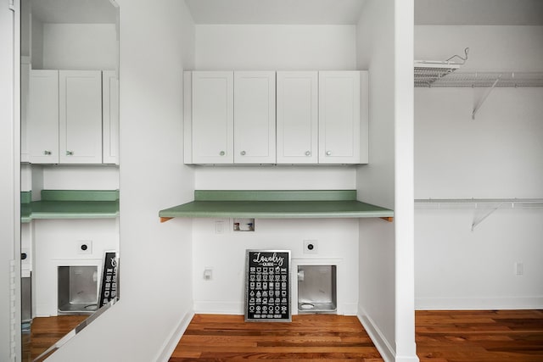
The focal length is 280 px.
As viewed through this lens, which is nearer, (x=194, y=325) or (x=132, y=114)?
(x=132, y=114)

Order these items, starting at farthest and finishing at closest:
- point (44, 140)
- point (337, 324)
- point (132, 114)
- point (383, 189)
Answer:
point (337, 324) > point (383, 189) > point (132, 114) > point (44, 140)

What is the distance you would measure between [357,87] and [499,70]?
1453mm

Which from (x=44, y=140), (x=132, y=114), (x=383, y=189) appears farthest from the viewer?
(x=383, y=189)

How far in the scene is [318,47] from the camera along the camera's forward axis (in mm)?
2512

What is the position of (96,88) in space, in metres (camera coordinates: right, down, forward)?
(-0.67, -0.35, 1.07)

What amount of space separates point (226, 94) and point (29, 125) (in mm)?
1552

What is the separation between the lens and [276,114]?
222 centimetres

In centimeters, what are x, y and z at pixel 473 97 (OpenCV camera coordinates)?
(183, -76, 253)

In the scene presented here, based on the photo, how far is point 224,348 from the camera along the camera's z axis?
6.51 ft

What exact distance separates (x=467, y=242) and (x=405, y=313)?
4.19ft

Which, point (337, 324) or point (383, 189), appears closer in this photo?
point (383, 189)

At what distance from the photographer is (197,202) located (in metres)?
2.43

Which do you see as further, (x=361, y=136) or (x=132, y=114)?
(x=361, y=136)

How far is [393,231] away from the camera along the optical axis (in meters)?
1.77

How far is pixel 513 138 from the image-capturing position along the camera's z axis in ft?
8.38

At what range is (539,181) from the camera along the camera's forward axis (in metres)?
2.56

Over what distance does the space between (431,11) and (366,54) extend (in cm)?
71

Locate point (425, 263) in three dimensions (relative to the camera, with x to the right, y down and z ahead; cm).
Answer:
(140, 75, 254)

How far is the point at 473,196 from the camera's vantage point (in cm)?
254

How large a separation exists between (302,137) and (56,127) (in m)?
1.64

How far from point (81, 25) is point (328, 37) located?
6.72 feet

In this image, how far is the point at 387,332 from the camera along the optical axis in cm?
187
